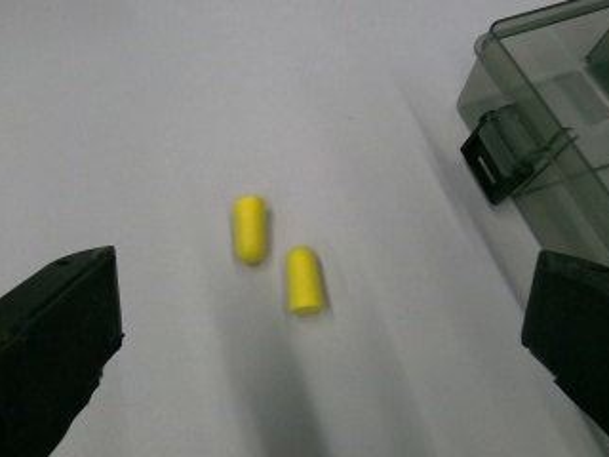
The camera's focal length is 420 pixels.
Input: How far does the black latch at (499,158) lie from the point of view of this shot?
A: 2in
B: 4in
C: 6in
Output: C
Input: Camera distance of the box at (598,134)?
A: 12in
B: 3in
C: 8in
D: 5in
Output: D
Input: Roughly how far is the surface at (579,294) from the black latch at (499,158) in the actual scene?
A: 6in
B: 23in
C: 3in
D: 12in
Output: C
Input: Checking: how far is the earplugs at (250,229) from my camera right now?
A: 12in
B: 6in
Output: B
